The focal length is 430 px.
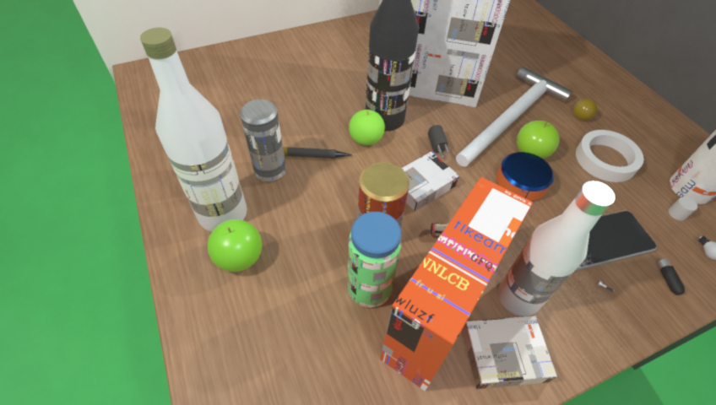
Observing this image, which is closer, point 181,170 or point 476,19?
point 181,170

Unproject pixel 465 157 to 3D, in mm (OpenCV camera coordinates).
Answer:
(181, -76, 724)

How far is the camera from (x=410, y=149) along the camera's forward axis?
2.510ft

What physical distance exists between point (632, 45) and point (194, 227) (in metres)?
0.930

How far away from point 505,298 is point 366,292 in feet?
0.631

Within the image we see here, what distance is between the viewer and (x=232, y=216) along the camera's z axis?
24.97 inches

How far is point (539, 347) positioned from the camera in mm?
530

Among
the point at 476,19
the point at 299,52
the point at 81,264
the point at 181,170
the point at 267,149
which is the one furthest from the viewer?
the point at 81,264

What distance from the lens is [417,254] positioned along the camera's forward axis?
25.03 inches

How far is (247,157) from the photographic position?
74.2 cm

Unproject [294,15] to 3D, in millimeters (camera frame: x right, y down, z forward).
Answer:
(-143, -420, 968)

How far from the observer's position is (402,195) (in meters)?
0.551

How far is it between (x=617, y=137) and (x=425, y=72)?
1.184ft

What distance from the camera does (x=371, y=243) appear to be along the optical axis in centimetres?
47.4

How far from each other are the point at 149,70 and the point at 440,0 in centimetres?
59.0

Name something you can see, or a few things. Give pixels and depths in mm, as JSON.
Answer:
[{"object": "box", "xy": [428, 180], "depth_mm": 687}, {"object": "can", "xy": [263, 139], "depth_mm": 630}, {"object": "bottle", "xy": [193, 137], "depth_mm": 500}]

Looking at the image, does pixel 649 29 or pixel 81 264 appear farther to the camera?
pixel 81 264

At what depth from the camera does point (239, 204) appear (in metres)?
0.635
